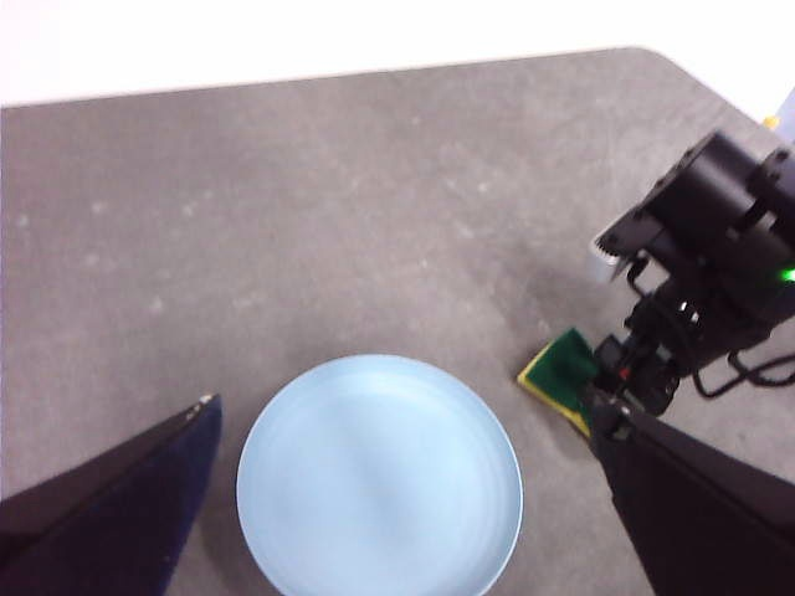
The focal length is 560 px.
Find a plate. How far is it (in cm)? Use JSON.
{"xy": [379, 481], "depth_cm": 8.9}
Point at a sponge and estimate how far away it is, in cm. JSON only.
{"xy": [559, 373], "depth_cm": 48.6}
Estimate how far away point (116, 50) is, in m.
0.65
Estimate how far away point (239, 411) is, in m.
0.44
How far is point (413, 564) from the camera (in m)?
0.38
